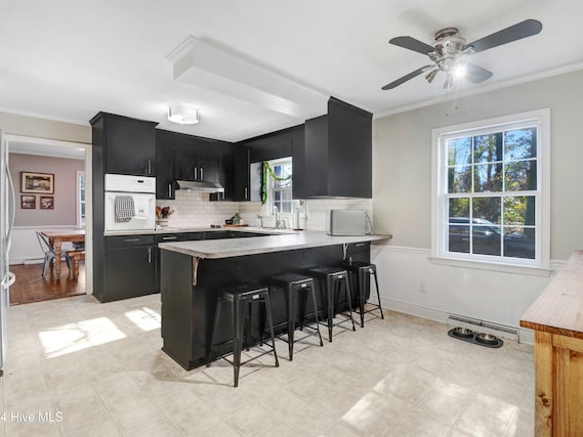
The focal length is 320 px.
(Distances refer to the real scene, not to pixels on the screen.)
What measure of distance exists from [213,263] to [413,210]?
2.46 m

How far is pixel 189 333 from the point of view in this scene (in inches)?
99.0

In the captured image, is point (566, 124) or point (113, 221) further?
point (113, 221)

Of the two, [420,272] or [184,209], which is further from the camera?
[184,209]

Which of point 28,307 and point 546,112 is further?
point 28,307

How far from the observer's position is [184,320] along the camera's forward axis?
2560 millimetres

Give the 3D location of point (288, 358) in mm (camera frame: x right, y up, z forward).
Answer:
(-25, -1167, 2684)

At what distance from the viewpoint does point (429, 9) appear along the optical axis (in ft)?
6.65

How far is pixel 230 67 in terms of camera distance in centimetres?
262

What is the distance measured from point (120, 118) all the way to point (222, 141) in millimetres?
1856

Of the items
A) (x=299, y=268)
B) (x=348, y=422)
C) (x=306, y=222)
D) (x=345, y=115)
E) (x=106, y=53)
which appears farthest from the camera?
(x=306, y=222)

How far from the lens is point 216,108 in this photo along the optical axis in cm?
406

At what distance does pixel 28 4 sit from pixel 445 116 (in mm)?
3669

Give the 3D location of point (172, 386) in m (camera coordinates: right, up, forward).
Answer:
(-0.83, -1.18, 2.28)

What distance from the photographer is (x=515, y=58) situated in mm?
2664

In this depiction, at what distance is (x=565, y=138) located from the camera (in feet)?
9.19

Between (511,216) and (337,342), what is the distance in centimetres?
215

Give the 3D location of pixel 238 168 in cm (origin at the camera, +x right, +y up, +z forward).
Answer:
(-97, 92, 592)

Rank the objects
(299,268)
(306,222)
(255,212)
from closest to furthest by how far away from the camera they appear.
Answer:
(299,268) < (306,222) < (255,212)

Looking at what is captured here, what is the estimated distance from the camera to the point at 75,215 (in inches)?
310

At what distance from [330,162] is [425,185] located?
3.73 ft

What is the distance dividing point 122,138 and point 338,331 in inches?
147

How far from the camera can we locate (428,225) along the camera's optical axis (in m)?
3.70
